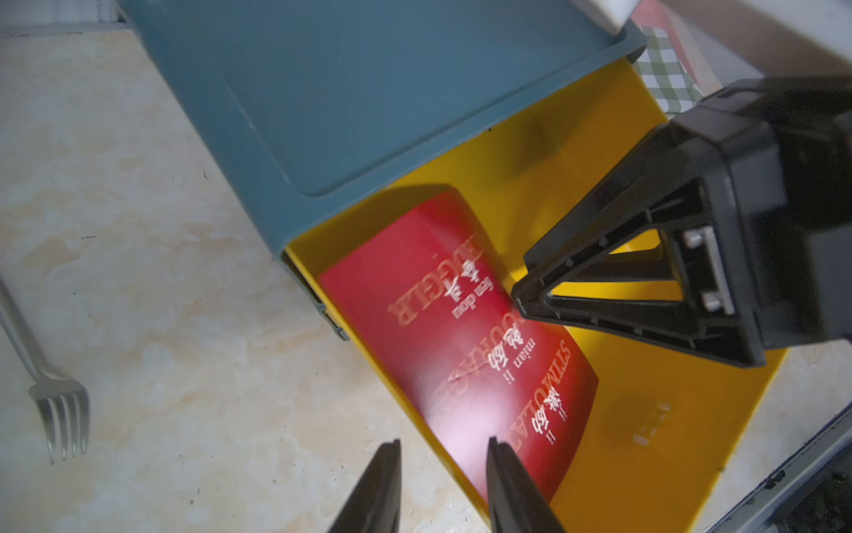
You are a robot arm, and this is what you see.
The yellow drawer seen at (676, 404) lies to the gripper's right.
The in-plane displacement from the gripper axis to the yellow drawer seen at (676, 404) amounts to 12 centimetres to the right and 3 centimetres down.
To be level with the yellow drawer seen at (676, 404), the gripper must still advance 5 centimetres.
